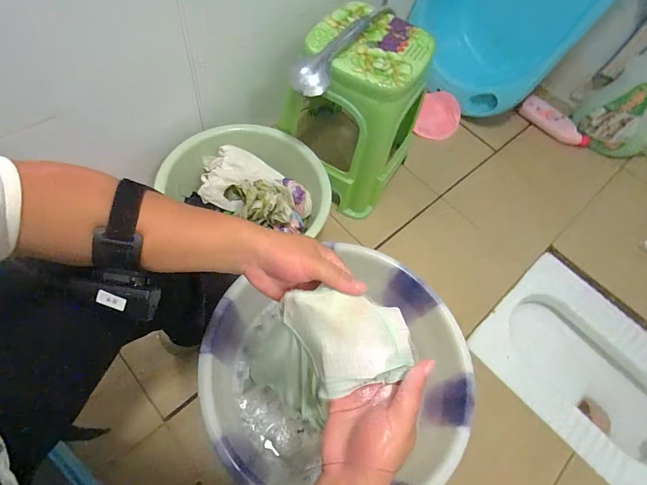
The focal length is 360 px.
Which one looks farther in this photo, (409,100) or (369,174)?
(369,174)

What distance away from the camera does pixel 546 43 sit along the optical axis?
3.432 ft

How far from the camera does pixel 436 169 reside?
41.43 inches

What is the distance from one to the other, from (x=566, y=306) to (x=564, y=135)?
551 millimetres

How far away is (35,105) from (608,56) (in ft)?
4.876

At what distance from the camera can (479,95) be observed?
114.0cm

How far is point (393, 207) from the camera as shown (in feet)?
3.237

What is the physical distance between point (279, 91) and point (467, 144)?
0.604 meters

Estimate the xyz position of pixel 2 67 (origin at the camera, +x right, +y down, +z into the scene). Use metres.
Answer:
(-0.601, -0.326, 0.652)

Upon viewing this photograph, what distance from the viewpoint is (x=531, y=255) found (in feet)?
3.156

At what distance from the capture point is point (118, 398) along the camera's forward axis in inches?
26.59

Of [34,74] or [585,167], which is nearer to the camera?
[34,74]

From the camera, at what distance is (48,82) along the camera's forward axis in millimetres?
708

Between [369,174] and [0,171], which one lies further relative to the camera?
[369,174]

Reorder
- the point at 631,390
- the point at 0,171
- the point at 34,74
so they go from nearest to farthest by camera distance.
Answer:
the point at 0,171
the point at 34,74
the point at 631,390

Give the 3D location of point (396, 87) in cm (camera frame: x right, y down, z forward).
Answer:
(13.7, -29.2, 70.2)

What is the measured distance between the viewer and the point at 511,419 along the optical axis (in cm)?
75.8

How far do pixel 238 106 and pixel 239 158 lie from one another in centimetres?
13.3

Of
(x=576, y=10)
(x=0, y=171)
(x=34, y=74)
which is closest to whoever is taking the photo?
(x=0, y=171)

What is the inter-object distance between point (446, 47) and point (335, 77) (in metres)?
0.586

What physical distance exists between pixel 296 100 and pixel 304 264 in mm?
659

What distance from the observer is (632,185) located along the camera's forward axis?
1.104 metres

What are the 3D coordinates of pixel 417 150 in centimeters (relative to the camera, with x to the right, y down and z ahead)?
(27.0, -26.4, 106.8)
